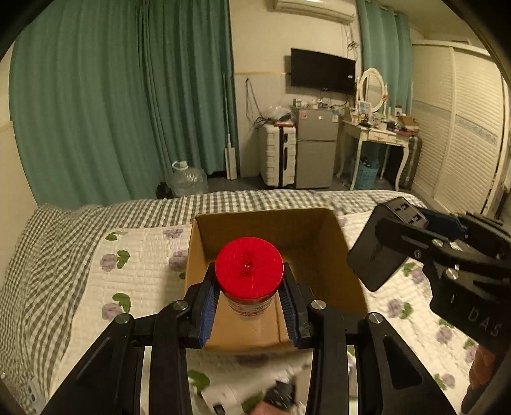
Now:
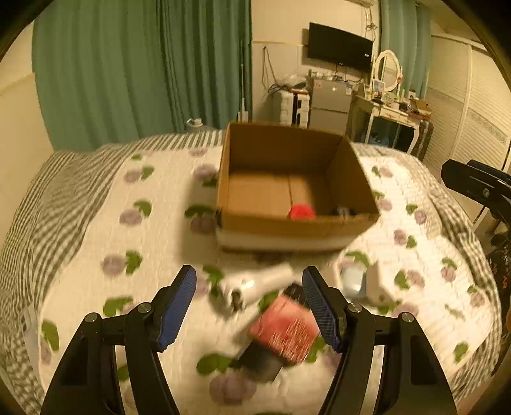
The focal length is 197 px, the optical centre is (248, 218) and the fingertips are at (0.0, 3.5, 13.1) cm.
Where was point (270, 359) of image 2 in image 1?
out of view
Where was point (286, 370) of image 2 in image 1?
out of view
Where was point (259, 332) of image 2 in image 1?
out of view
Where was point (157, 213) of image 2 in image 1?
[137, 310]
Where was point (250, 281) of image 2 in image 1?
[230, 393]
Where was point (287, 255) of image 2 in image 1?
[269, 356]
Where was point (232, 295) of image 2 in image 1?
[214, 407]
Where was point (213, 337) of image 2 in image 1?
out of view
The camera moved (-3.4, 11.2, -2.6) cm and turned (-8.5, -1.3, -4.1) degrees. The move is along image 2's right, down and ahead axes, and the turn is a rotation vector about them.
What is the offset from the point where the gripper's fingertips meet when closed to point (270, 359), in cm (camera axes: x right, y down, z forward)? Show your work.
Same point in image 1: out of view, so can't triangulate
Depth by eye ~ 16.1 cm
Right of the camera ~ 2.2 cm
Down from the camera ~ 14.3 cm
From the fingertips = (right, down, depth) - fingertips = (2.2, 14.3, 16.1) - (0.0, 3.5, 13.1) = (2.2, 10.8, 3.0) cm
Between the fingers? no
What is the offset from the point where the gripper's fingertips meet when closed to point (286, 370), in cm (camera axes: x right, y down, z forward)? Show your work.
Same point in image 1: out of view, so can't triangulate
Depth by eye ~ 15.7 cm
Right of the camera ~ 3.9 cm
Down from the camera ~ 15.9 cm
From the fingertips = (right, down, depth) - fingertips = (3.9, 15.9, 15.7) - (0.0, 3.5, 13.1) = (3.9, 12.4, 2.6) cm
Between the fingers? no
